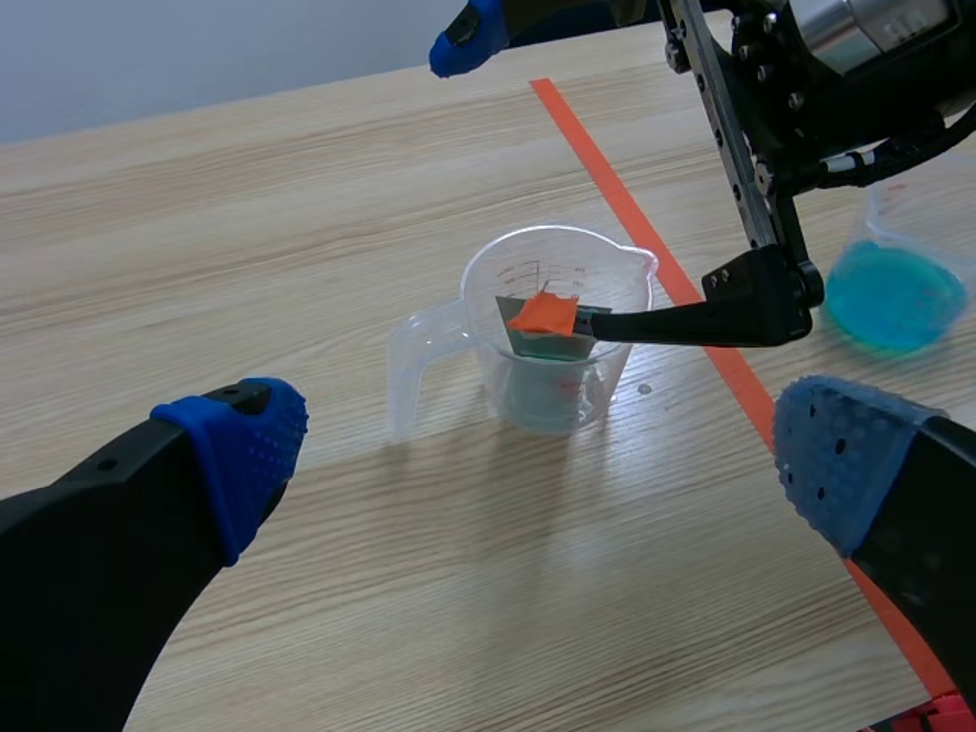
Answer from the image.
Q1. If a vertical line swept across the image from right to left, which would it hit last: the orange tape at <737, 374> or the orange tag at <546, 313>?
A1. the orange tag

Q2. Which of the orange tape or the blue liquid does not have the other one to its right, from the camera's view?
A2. the blue liquid

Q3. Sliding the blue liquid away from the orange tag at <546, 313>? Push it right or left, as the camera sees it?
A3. right

